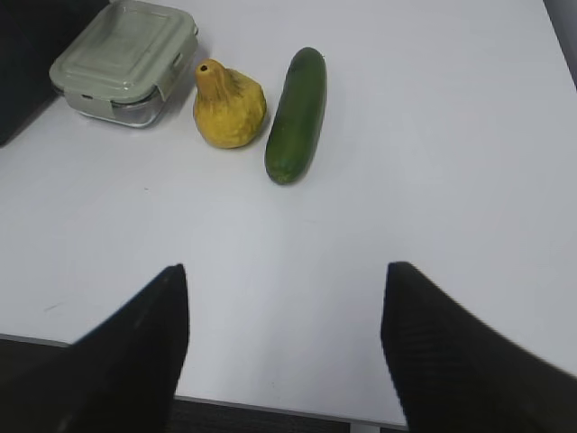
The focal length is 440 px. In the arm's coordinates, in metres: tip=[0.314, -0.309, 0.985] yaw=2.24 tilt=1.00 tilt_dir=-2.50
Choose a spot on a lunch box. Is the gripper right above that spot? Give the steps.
Lunch box: pixel (125, 62)
Spot straight below the gripper: (265, 409)
Gap right in the picture ≈ -0.132 m
Gap up in the picture ≈ 0.283 m
Picture right, in the arm's axes = (cos(yaw), sin(yaw)) = (cos(2.24), sin(2.24)) = (-0.620, 0.784)
Picture up, in the arm's axes = (-sin(yaw), cos(yaw)) = (-0.784, -0.620)
Move = gap right * picture right + gap up * picture up = -0.132 * (-0.620, 0.784) + 0.283 * (-0.784, -0.620) = (-0.140, -0.279) m
New position = tip + move = (0.314, -0.309) + (-0.140, -0.279) = (0.174, -0.588) m
Distance to move = sqrt((-0.140)^2 + (-0.279)^2) = 0.312 m
Lined up (within 0.02 m)? 0.312 >= 0.02, so no
